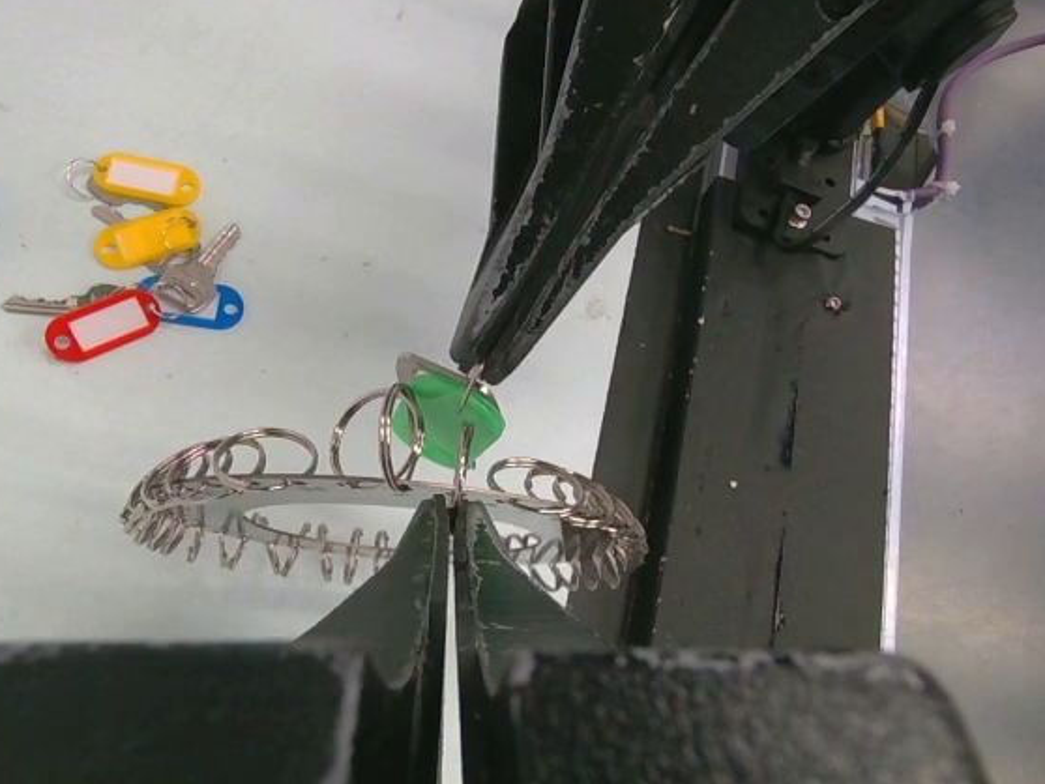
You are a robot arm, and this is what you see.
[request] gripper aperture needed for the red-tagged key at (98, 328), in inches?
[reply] 0.8 in
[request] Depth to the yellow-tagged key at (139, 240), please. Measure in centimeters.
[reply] 33.6 cm
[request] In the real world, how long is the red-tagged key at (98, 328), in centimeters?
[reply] 4.8 cm
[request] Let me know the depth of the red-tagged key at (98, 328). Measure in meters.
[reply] 0.317 m
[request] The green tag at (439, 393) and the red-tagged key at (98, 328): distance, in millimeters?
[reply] 225 mm
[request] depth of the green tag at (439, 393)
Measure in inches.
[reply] 6.2 in
